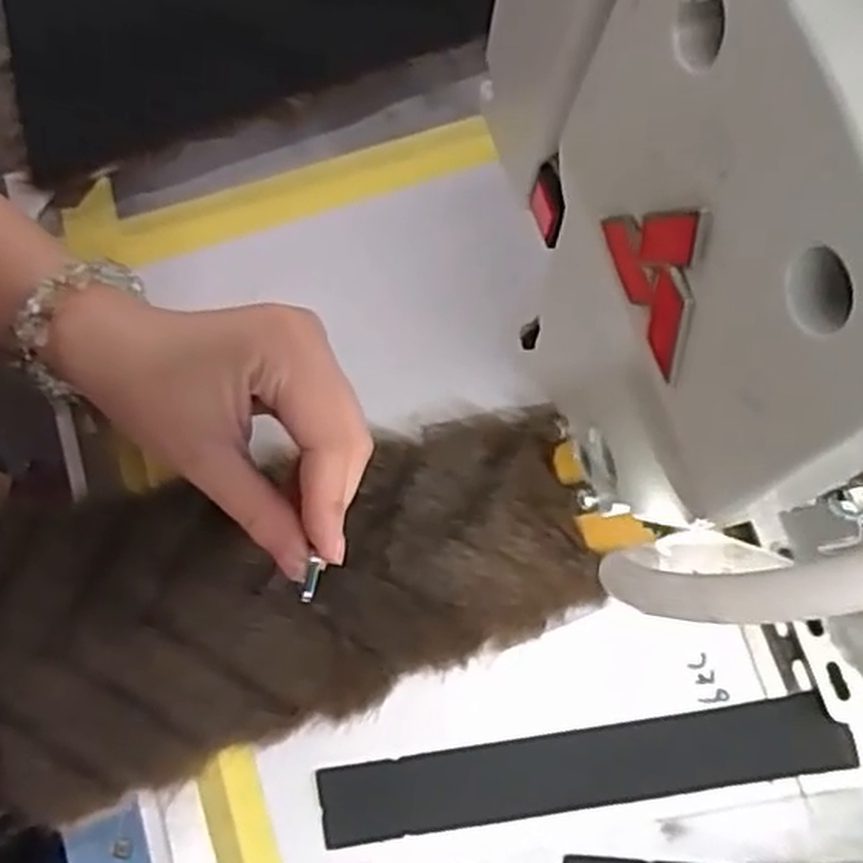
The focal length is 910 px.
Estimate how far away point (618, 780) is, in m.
0.350
